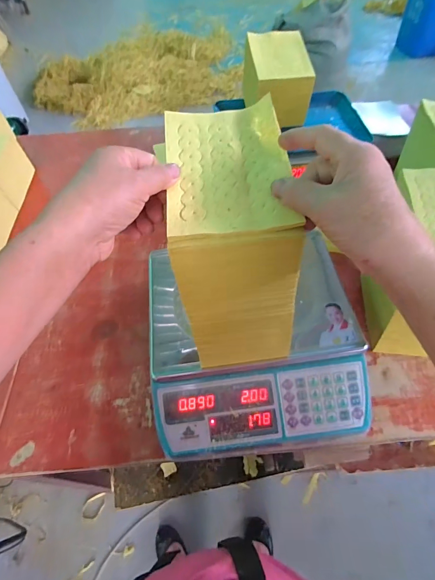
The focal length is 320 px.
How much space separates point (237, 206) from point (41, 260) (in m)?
0.161

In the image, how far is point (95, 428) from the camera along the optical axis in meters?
0.496

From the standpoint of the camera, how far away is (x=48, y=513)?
116.2 cm

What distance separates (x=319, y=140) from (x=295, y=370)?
299 millimetres

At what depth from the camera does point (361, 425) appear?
44.3 centimetres

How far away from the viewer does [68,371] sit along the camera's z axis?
1.814ft

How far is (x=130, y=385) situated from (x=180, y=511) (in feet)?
2.800

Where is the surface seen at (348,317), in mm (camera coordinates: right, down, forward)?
(186, 40, 463)

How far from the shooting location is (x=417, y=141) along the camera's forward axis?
21.94 inches

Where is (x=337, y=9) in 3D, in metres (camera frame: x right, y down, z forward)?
(0.697, -1.632, 1.885)

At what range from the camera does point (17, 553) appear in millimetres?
1090

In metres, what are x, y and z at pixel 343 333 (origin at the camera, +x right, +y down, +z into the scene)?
(0.174, 0.060, 0.450)

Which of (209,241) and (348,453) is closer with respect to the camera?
(209,241)

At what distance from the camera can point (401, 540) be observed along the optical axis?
3.449 ft

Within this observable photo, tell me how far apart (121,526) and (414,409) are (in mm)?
1093

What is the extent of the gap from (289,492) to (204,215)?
1190 mm

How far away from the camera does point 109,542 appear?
3.595 feet

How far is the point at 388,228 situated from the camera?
215 mm

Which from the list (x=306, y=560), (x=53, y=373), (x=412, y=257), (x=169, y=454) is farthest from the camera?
(x=306, y=560)

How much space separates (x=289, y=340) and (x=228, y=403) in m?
0.124

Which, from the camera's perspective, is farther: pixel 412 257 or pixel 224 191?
pixel 224 191

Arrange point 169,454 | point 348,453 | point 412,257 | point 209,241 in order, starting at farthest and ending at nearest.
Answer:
point 348,453 > point 169,454 > point 209,241 > point 412,257

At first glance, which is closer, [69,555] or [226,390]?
[226,390]
